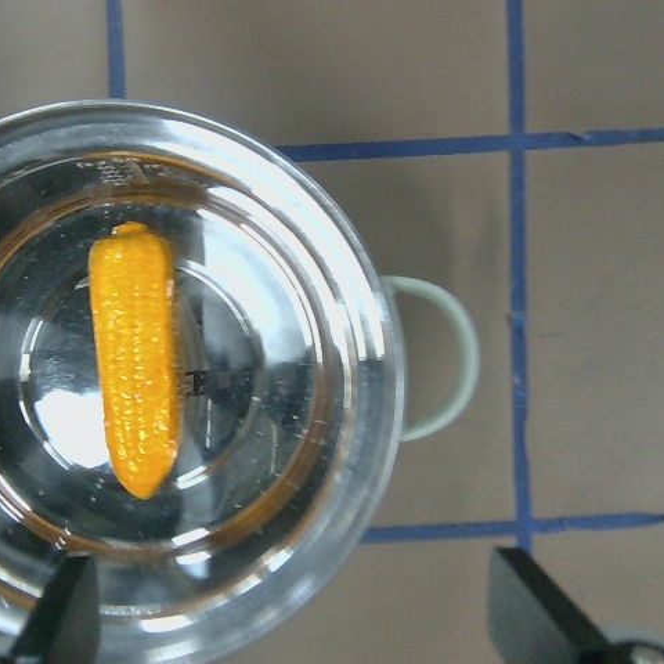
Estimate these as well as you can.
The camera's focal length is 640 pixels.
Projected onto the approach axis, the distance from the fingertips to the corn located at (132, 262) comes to fifteen centimetres.
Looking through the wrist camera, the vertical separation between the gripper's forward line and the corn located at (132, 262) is eight centimetres up.
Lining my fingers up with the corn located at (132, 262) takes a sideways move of six centimetres left.
